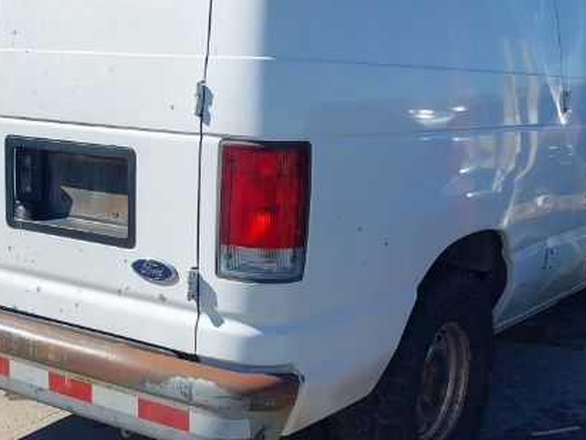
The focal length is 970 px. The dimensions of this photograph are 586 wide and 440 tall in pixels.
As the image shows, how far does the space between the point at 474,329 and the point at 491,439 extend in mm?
876

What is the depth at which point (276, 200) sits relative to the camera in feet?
9.30

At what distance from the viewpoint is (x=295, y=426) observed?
9.96ft

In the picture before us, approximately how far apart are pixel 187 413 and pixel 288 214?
67cm

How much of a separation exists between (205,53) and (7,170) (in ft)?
2.98

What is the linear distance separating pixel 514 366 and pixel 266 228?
3.19 m

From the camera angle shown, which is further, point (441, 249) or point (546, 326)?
point (546, 326)

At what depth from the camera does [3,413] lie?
447 cm

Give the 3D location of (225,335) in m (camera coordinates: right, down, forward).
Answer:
(-0.20, 0.35, 2.90)

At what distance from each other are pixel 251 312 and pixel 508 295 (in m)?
1.81

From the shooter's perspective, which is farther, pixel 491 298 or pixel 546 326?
pixel 546 326

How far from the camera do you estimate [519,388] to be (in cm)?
528

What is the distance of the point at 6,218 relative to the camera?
3300 millimetres

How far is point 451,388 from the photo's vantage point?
4.00 meters

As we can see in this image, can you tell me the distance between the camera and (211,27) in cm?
283

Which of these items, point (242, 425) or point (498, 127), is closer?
point (242, 425)

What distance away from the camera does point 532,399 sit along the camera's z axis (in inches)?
202

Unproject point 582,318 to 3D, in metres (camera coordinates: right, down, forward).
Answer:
(1.95, 0.66, 6.76)

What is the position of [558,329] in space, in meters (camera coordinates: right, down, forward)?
(1.71, 0.71, 6.46)

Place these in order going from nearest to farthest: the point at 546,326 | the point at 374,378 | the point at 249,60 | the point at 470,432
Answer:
the point at 249,60 < the point at 374,378 < the point at 470,432 < the point at 546,326

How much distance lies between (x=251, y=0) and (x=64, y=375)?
1.33m

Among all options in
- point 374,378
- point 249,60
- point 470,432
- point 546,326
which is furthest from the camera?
point 546,326

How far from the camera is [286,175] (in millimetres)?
2834
